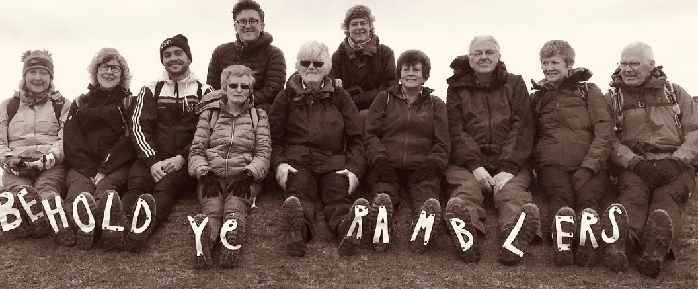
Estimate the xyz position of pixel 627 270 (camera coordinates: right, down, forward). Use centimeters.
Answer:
(183, 83, 368)

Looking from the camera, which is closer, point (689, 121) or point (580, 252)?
point (580, 252)

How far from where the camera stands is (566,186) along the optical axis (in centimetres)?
441

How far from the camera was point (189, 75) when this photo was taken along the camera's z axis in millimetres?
4956

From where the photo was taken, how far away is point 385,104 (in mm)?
4816

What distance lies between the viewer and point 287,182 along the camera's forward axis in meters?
4.61

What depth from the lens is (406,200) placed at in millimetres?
4778

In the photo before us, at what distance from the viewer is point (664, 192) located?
4.27 meters

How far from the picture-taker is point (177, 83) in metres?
4.91

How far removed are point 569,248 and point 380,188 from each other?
1.45 meters

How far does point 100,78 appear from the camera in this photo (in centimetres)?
495

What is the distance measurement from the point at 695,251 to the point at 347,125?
2.76 metres

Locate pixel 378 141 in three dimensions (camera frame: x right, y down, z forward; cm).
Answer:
(24, -2, 463)

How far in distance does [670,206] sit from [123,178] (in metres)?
4.33

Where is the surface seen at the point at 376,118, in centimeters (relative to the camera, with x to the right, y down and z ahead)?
(23, -23, 476)

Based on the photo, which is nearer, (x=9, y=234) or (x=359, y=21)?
(x=9, y=234)

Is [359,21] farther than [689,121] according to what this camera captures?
Yes

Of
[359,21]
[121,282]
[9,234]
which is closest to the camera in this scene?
[121,282]

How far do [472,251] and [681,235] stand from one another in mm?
1735

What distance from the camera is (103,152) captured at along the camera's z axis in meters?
4.88

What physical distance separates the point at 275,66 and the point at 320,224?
174 centimetres

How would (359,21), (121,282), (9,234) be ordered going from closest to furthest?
(121,282) → (9,234) → (359,21)

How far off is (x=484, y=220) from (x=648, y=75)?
1.88 metres
